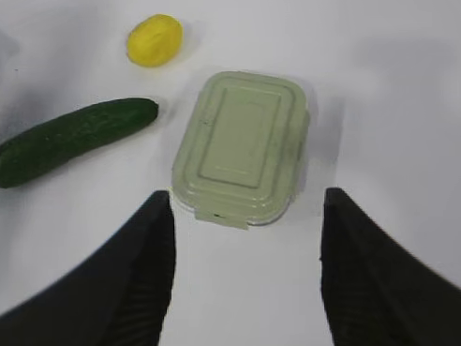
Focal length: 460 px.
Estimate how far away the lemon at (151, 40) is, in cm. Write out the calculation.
Real span ≈ 5.9 cm
Opposite edges: (127, 40), (182, 40)
Span in the image = 182 - 127 = 55 px
Depth = focal length * real span / span in the image = 460 * 5.9 / 55 = 49.3 cm
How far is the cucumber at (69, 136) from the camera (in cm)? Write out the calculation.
Real span ≈ 4.1 cm
Opposite edges: (60, 116), (78, 156)
Span in the image = sqrt((78 - 60)^2 + (156 - 116)^2) = 44 px
Depth = focal length * real span / span in the image = 460 * 4.1 / 44 = 42.9 cm
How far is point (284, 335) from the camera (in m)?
0.37
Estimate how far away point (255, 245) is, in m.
0.41
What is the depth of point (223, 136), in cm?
40.1
